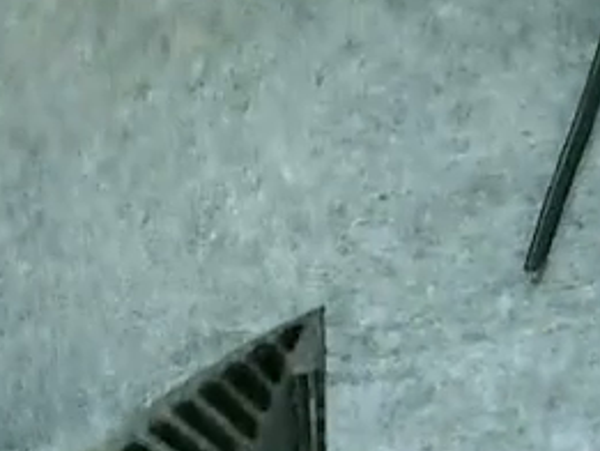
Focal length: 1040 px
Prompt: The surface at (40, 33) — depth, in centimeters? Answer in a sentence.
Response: The distance between the lens and the surface at (40, 33) is 29.8 cm.

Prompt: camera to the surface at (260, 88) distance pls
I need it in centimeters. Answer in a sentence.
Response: Relative to the camera, the surface at (260, 88) sits at a depth of 26.9 cm.

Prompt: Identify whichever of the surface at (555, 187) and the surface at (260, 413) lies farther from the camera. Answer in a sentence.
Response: Out of the surface at (555, 187) and the surface at (260, 413), the one further from the camera is the surface at (555, 187).

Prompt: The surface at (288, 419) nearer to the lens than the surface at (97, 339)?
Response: yep

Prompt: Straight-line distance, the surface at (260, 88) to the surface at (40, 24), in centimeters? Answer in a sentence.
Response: distance from the surface at (260, 88) to the surface at (40, 24) is roughly 7.3 cm

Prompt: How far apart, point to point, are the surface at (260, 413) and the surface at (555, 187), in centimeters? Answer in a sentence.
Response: The Euclidean distance from the surface at (260, 413) to the surface at (555, 187) measures 13.6 cm.

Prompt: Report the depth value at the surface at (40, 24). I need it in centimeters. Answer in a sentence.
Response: In camera coordinates, the surface at (40, 24) has a depth of 29.9 cm.

